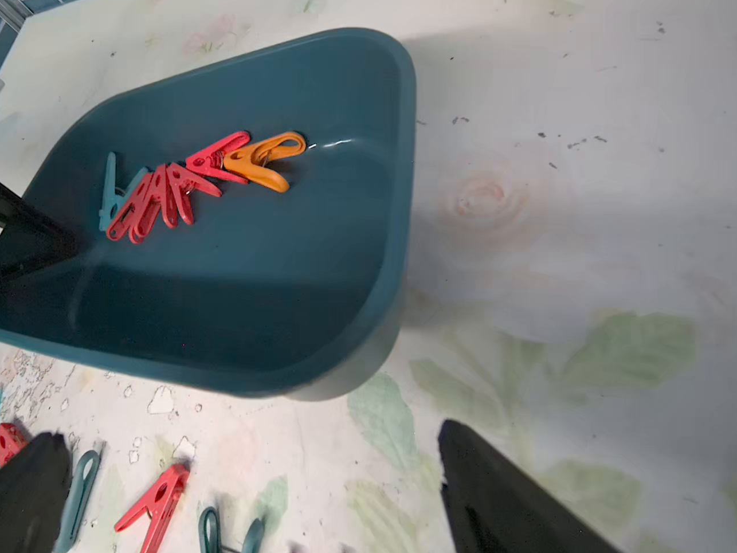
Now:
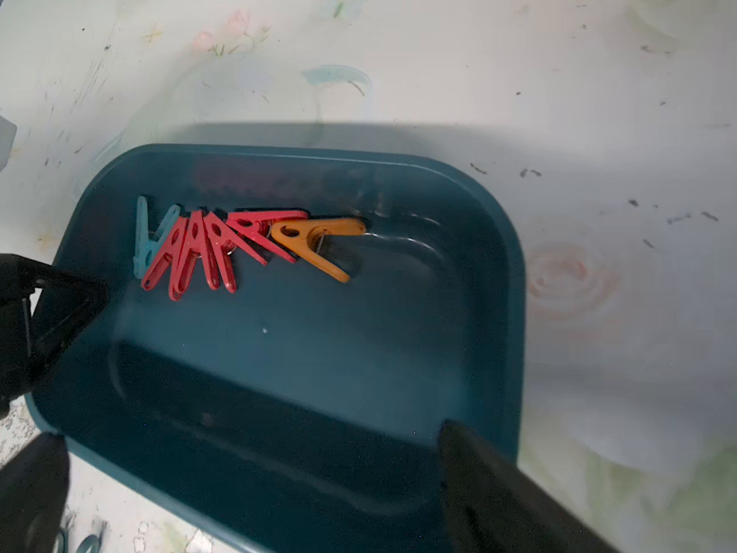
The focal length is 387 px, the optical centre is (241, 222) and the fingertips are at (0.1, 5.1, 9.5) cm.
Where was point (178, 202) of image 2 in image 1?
[147, 164]
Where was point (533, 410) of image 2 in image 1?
[459, 306]
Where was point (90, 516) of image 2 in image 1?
[91, 438]
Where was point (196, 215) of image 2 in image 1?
[160, 169]
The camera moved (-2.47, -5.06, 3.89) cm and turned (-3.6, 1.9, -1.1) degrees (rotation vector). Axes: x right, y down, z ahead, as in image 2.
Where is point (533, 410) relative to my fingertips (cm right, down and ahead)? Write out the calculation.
Match in image 1: (459, 306)
Lens distortion: small
Without the rotation = (459, 306) rotated by (3.6, -1.9, 1.1) degrees = (439, 284)
Shift in y = 284 - 410 = -126 px
Pixels from centre = 284 - 222 = 62 px
Depth = (focal length * move down - pixels from centre * move ahead) / shift = (387 * (-5.06) - 62 * 3.89) / (-126) = (-1958.22 - 241.18) / (-126) = -2199.4 / (-126) = 17.5 cm
Right of the camera: about 13.2 cm
Down from the camera: about 7.9 cm
From the fingertips = (right, down, depth) - fingertips = (13.2, 7.9, 17.5) - (0.1, 5.1, 9.5) = (13.1, 2.8, 8.0) cm
Is that point where the fingertips would close? no
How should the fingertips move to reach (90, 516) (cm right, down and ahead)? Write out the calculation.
Match in image 1: (91, 438)
Lens distortion: small
Without the rotation = (91, 438) rotated by (3.6, -1.9, 1.1) degrees = (77, 407)
Shift in y = 407 - 516 = -109 px
Pixels from centre = 407 - 222 = 185 px
Depth = (focal length * move down - pixels from centre * move ahead) / shift = (387 * (-5.06) - 185 * 3.89) / (-109) = (-1958.22 - 719.65) / (-109) = -2677.87 / (-109) = 24.6 cm
Right of the camera: about -9.7 cm
Down from the camera: about 17.5 cm
From the fingertips = (right, down, depth) - fingertips = (-9.7, 17.5, 24.6) - (0.1, 5.1, 9.5) = (-9.8, 12.4, 15.1) cm
Is that point where the fingertips would close? no
